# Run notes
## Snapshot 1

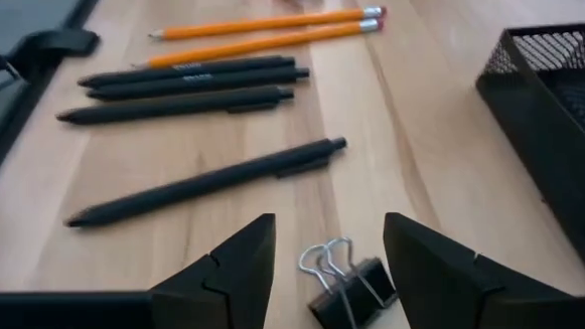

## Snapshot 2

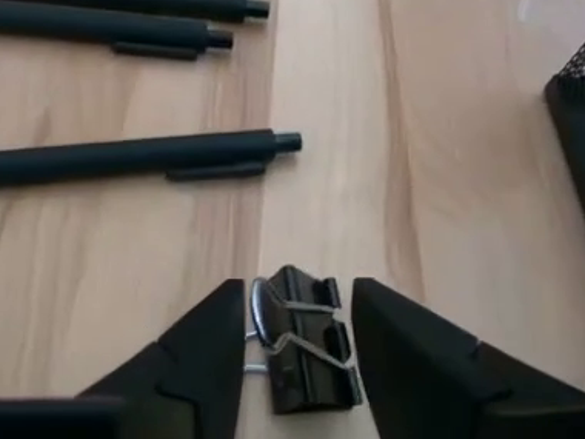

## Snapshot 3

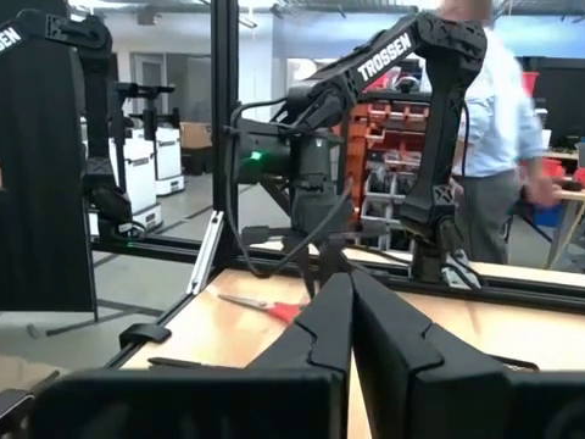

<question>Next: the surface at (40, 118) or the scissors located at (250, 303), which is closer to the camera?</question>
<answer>The scissors located at (250, 303), I think.</answer>
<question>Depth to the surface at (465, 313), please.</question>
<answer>About 58.2cm.</answer>
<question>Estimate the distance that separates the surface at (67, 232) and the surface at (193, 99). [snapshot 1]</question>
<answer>I'd say 9.9cm.</answer>
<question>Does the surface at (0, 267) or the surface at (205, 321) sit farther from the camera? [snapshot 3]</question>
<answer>The surface at (0, 267), by depth.</answer>
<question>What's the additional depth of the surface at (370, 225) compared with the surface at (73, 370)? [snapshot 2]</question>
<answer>Depth difference is 3.7cm.</answer>
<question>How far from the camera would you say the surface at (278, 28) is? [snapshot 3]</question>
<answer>Close to 460.3cm.</answer>
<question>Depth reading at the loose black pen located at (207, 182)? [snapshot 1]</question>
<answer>The camera is 16.5cm from the loose black pen located at (207, 182).</answer>
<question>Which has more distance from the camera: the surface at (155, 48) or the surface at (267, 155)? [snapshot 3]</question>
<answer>The surface at (155, 48), it's more distant.</answer>
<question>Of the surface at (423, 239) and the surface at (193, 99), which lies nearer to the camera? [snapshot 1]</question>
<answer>the surface at (423, 239)</answer>
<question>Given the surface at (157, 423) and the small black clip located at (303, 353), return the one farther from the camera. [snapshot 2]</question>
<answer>It would be the small black clip located at (303, 353).</answer>
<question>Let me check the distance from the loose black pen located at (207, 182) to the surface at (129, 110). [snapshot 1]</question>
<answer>I get 7.9cm.</answer>
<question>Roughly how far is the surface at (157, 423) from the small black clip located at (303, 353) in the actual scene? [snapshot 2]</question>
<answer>About 7.9cm, straight-line.</answer>
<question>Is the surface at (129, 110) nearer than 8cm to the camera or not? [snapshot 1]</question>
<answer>Nope</answer>
